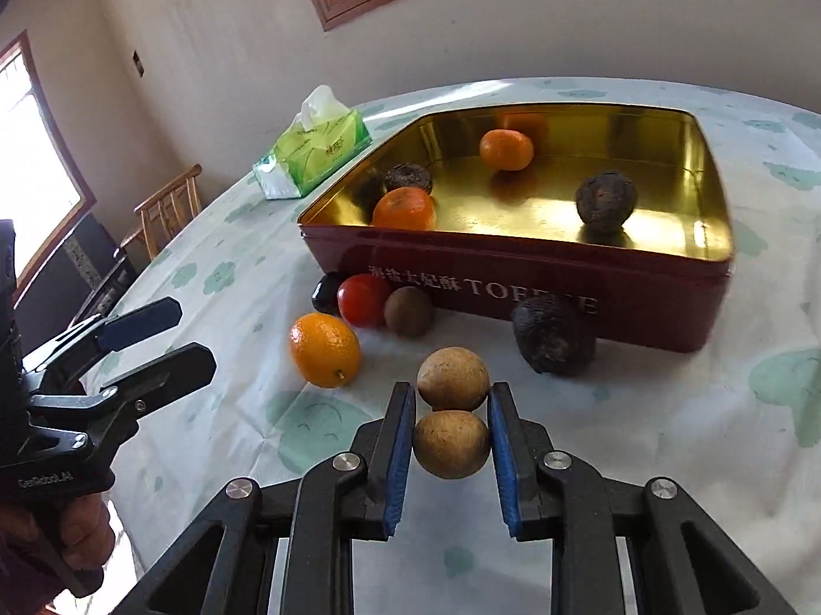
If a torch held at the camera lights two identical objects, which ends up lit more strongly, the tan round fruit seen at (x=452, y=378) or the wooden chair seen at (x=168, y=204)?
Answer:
the tan round fruit
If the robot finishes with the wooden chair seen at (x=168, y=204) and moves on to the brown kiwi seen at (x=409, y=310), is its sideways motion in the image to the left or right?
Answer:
right
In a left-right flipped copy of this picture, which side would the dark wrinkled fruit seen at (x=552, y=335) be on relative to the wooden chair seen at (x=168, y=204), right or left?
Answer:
left
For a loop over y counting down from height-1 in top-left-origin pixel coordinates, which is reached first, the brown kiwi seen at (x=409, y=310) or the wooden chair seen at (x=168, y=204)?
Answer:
the brown kiwi
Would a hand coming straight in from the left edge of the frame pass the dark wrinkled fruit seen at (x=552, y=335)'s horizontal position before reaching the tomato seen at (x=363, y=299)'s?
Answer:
no
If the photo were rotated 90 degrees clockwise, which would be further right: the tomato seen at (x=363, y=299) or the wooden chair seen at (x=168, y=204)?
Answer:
the wooden chair
